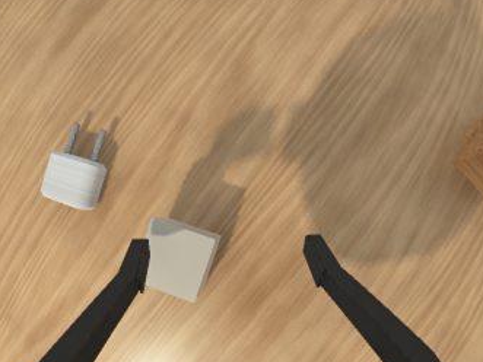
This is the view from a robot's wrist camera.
The three-part move needed to put the fingertips on the plug is 80 millimetres left, 13 millimetres up and 44 millimetres forward.
To land the fingertips on pixel (178, 316), translate the gripper 24 millimetres left, 61 millimetres down and 13 millimetres forward.
With respect to the gripper tips, the lateral displacement of the block seen at (180, 257) is 21 millimetres left.
Measured from the fingertips in the gripper frame, pixel (480, 63) lies 182 millimetres right, 94 millimetres up and 72 millimetres forward.
